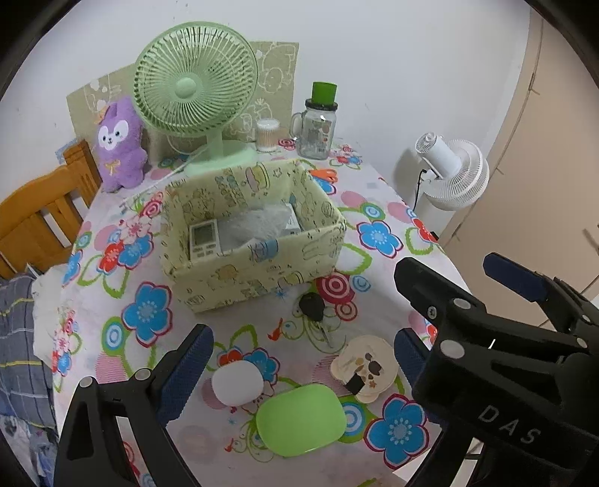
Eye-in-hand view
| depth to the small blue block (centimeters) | no small blue block in view |
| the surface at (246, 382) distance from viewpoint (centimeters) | 21.0 |
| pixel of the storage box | (258, 270) |
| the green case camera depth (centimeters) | 20.0 |
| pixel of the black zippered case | no black zippered case in view |
